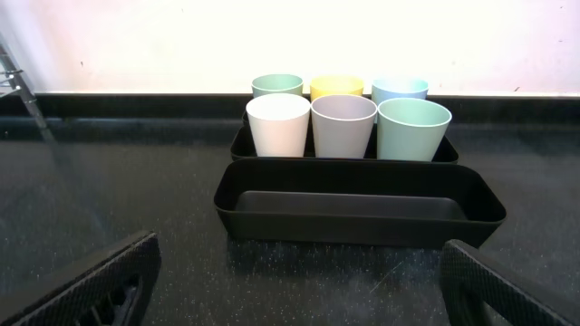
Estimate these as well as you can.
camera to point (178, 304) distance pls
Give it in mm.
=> Approximately 251 mm.
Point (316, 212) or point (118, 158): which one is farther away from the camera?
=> Point (118, 158) is more distant.
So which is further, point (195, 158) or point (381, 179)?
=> The farther one is point (195, 158).
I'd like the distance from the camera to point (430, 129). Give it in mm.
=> The camera is 319 mm from point (430, 129).
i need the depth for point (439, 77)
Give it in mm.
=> The depth is 513 mm.
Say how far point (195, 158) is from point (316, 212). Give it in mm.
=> roughly 219 mm
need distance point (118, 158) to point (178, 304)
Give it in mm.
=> Looks like 298 mm.
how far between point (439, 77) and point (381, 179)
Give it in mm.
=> Approximately 288 mm.
